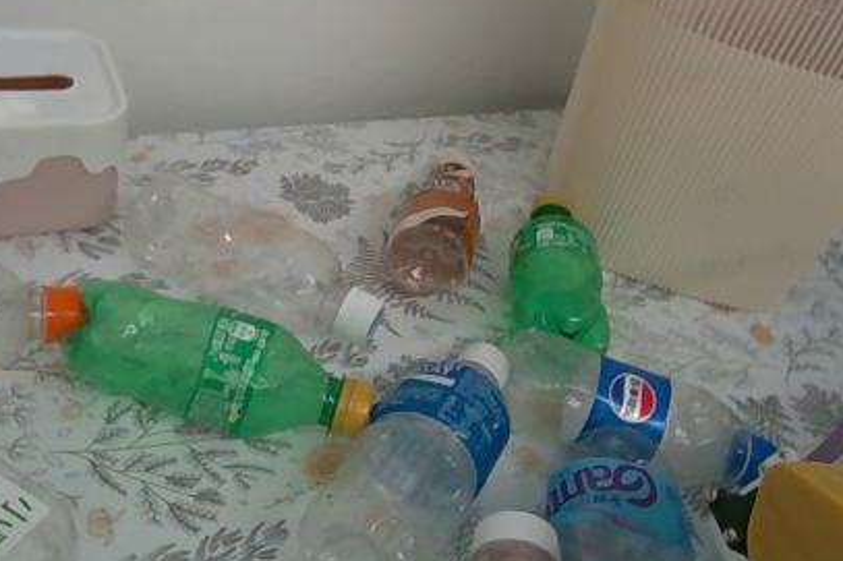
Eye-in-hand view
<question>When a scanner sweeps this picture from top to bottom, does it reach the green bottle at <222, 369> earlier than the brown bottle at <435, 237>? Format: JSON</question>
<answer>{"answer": "no"}</answer>
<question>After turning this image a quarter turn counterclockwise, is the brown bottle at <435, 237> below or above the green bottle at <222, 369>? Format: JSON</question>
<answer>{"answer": "above"}</answer>
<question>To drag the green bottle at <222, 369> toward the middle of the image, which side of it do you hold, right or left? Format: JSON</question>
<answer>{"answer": "right"}</answer>
